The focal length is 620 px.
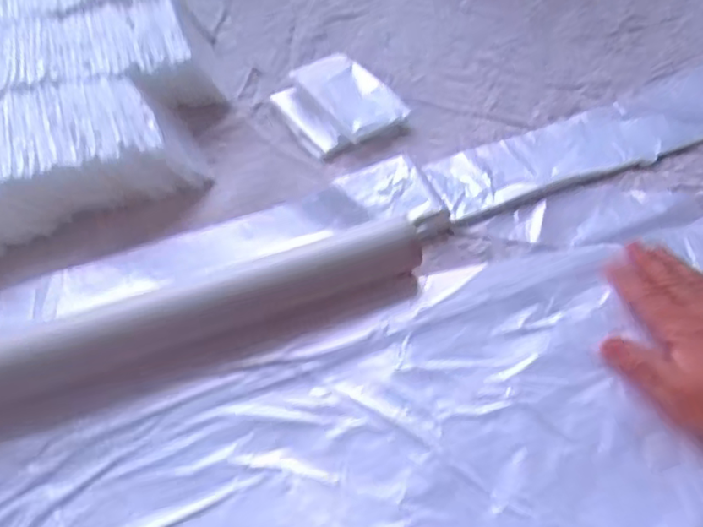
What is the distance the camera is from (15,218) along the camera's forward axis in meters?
0.433

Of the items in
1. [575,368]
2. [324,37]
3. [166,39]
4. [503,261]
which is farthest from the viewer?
[324,37]

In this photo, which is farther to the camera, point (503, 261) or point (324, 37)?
point (324, 37)

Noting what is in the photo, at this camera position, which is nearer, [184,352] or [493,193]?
[184,352]

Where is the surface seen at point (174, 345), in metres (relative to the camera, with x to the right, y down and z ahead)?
(-0.114, 0.053, 0.400)

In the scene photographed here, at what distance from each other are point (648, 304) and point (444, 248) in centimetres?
13.9

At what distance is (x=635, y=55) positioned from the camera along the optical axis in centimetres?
59.5

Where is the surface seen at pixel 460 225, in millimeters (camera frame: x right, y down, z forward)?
(81, -28, 471)

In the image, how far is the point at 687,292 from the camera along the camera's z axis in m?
0.412

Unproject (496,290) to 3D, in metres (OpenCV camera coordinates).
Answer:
(0.101, 0.019, 0.437)

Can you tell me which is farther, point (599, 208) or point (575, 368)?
point (599, 208)

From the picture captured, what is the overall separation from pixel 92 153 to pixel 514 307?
309 millimetres

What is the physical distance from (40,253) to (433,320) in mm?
283

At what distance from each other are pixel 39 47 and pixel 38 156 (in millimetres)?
123

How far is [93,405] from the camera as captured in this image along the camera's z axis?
1.228 ft

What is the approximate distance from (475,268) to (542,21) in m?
0.309

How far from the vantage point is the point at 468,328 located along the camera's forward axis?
16.43 inches

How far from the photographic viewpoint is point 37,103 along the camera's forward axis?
17.88 inches

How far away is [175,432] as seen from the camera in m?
0.370

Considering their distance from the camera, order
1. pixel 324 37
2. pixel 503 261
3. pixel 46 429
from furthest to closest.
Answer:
pixel 324 37 > pixel 503 261 > pixel 46 429

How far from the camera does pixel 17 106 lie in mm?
454

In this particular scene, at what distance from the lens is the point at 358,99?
0.526 m

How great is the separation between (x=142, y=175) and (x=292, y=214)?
112 millimetres
